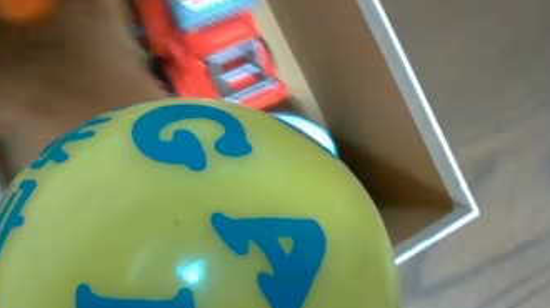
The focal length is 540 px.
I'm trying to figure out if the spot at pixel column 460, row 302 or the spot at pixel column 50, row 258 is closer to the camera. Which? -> The spot at pixel column 50, row 258
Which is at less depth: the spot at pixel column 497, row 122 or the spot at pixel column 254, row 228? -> The spot at pixel column 254, row 228
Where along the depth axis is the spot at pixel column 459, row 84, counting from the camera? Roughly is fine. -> Roughly 15 in
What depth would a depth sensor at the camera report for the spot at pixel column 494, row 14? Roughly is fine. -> Roughly 16 in
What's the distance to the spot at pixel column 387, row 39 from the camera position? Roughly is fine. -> Roughly 10 in
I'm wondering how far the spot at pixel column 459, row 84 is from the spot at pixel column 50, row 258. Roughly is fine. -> Roughly 14 in
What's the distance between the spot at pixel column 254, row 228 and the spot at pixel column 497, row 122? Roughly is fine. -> Roughly 14 in
